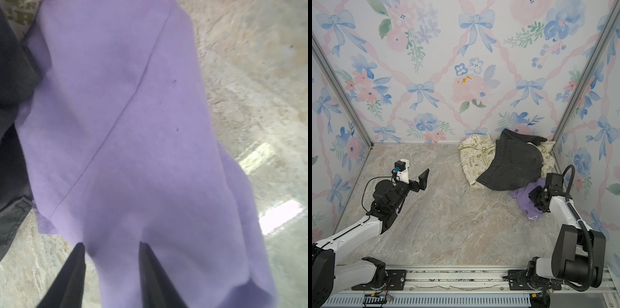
Operator: camera to the surface at <83, 45> longer than camera to the surface at <244, 122>?
Robot: No.
Operator: camera to the surface at <276, 180> longer than camera to the surface at <36, 112>?
Robot: Yes.
Operator: camera to the surface at <235, 131> longer than camera to the surface at <59, 201>?
Robot: Yes.
Operator: What depth would a depth sensor at the camera report for the surface at <266, 179>? A rough figure will do.
Robot: 14 cm.
